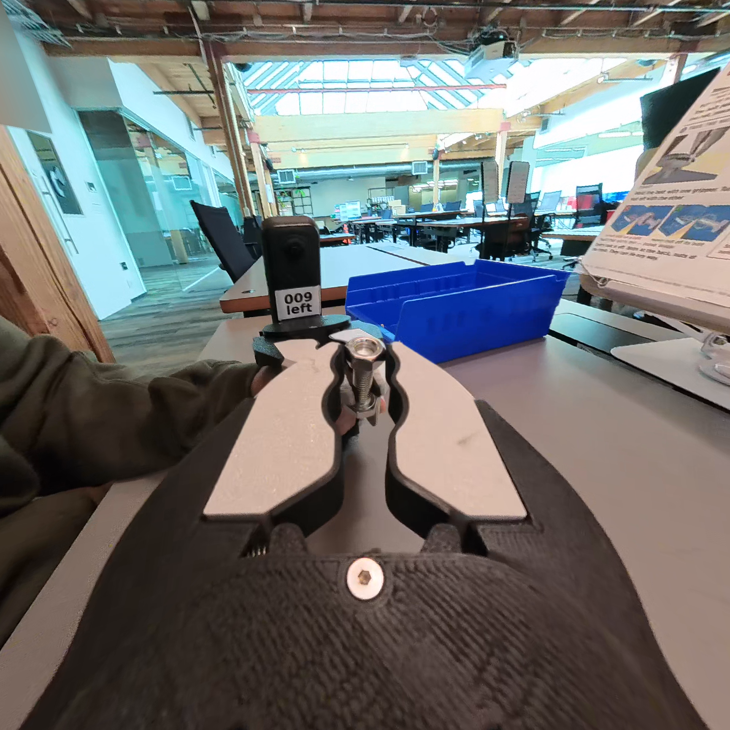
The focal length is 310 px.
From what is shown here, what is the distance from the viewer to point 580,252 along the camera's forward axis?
75.56 inches

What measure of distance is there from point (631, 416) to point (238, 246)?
150.6cm

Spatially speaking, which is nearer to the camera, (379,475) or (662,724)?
(662,724)

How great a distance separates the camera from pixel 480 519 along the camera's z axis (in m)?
0.06

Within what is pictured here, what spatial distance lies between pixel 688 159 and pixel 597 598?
501 millimetres

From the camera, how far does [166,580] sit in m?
0.05

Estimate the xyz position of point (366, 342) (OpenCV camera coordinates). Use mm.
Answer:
(1, -10, 142)

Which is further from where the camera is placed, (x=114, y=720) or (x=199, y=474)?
(x=199, y=474)

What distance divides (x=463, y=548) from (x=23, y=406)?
377 mm

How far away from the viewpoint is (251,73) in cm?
479.1

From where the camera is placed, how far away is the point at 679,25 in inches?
178.41

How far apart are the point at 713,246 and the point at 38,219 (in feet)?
3.59

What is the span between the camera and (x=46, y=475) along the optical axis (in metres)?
0.28

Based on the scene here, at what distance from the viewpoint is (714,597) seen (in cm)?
16.6

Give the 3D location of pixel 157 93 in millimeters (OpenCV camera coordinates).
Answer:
(-3231, -4232, 4771)

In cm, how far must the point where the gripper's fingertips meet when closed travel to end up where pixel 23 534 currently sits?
28.7

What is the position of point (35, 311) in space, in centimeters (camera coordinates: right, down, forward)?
(-65.1, -10.5, 60.5)

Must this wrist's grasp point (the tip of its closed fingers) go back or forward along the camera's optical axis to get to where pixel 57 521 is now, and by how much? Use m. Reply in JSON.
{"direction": "forward", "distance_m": 0.098}

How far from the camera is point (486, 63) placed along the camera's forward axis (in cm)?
400.9

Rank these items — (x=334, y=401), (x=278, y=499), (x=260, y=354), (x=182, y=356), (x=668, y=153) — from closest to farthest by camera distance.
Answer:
1. (x=278, y=499)
2. (x=334, y=401)
3. (x=260, y=354)
4. (x=668, y=153)
5. (x=182, y=356)

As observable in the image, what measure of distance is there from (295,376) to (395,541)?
162mm

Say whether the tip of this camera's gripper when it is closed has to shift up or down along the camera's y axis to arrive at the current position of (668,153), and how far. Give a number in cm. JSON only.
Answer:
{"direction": "up", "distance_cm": 24.1}

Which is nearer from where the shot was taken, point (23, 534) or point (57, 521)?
point (23, 534)

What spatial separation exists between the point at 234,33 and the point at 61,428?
5.41 metres

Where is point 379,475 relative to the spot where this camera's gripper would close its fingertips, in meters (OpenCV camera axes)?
(0.012, 0.102, 0.117)

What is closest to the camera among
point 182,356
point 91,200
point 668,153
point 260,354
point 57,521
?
point 260,354

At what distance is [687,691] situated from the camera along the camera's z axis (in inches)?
5.35
